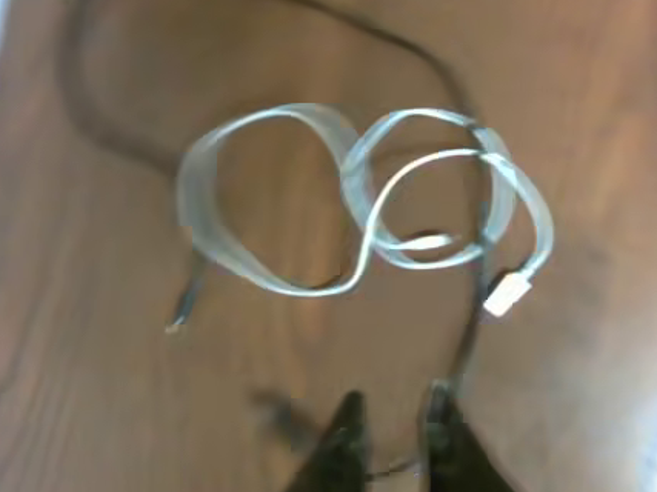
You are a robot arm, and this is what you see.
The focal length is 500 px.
Measured from the camera, the closer of the point at x=236, y=466 and the point at x=2, y=332 is the point at x=236, y=466.
By my estimate, the point at x=497, y=188 is 32 cm from the camera.
By my estimate, the point at x=368, y=39 is 36 cm from the camera.
